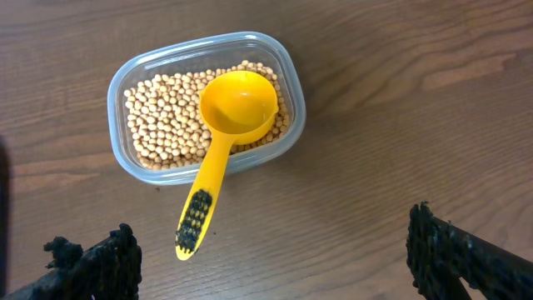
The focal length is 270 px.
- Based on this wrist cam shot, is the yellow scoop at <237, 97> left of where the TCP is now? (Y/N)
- Y
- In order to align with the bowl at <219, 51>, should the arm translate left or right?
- Left.
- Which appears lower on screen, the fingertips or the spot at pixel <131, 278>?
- In the 2D image, the spot at pixel <131, 278> appears lower than the fingertips.
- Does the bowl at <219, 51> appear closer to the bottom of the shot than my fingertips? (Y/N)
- N.
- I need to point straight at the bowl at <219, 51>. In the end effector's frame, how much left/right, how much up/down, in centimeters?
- Move 4.2 cm left and 5.0 cm up.
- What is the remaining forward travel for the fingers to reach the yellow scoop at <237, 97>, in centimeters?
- 17.2 cm from the fingertips.
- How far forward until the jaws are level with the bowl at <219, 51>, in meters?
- Estimated 0.189 m.
